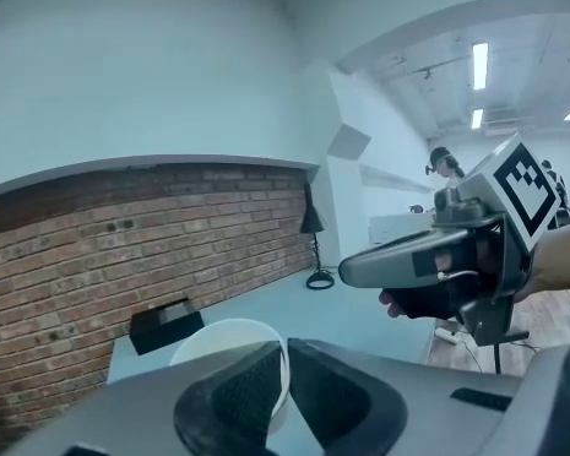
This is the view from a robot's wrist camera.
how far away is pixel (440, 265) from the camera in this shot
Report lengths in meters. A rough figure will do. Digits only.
0.11
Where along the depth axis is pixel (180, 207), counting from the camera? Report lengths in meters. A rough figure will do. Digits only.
0.76
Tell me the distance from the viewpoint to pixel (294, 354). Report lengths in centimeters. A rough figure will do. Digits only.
9
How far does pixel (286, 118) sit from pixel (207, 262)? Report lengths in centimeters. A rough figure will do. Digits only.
91
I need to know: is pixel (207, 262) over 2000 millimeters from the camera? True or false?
False
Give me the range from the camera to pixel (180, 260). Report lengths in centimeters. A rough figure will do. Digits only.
74
